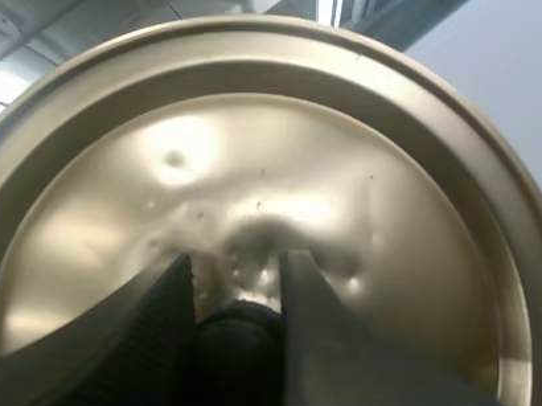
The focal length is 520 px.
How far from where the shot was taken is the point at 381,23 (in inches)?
192.13

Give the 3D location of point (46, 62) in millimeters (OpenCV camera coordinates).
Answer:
(-1038, -652, 2382)

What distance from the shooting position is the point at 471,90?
0.474 m

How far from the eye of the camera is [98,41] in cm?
250.5

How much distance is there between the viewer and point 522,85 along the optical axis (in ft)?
1.544

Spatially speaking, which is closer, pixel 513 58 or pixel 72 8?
pixel 513 58

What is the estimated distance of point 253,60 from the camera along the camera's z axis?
14.5cm

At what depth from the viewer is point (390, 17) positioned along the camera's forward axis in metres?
4.879

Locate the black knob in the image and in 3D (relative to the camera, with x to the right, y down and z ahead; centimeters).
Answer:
(232, 376), at (-0.8, 3.7, 11.6)

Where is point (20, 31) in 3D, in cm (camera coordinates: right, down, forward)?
(-101.5, -69.8, 207.2)

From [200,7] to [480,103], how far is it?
351.2cm

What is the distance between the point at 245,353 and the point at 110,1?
2464 mm

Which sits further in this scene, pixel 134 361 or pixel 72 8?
pixel 72 8

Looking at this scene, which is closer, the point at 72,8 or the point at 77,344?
the point at 77,344

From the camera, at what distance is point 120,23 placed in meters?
2.488

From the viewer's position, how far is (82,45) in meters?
2.445

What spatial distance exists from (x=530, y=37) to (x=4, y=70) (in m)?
2.281

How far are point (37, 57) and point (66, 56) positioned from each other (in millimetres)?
164
